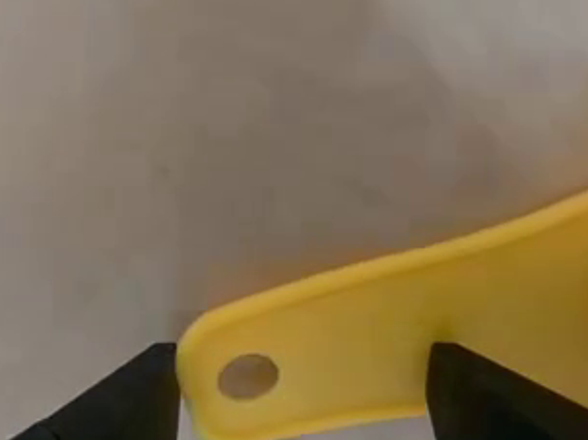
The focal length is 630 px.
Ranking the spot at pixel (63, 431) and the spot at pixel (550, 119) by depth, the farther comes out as the spot at pixel (550, 119).
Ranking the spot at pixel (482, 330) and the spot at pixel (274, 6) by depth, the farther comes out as the spot at pixel (482, 330).
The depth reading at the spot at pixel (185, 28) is 9 centimetres.
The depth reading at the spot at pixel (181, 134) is 10 centimetres.
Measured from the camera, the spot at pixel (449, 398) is 10 centimetres away.
